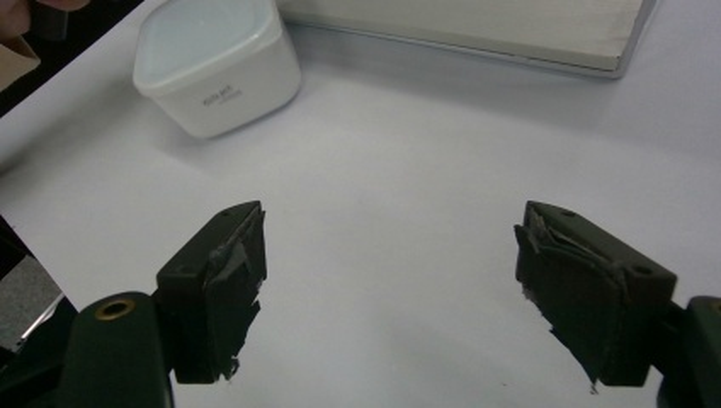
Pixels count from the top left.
Give the depth of the container at (216, 65) relative to the camera. [centimeters]
Answer:
approx. 25.9 cm
Tell me how far into the scene the surface at (325, 101) sits, measured from the camera. [centimeters]
Answer:
approx. 28.2 cm
For this photo, is the surface at (590, 85) or the surface at (242, 322) closer to the camera?
Answer:
the surface at (242, 322)
Determine whether the surface at (199, 90) or the surface at (439, 179) is closer to the camera.
Answer:
the surface at (439, 179)
how far away is the surface at (541, 235) from the camera in this shot
[centimeters]
Answer:
approx. 8.9 cm
Give the depth of the surface at (346, 55) relative to the camera. [centimeters]
Answer:
approx. 30.3 cm
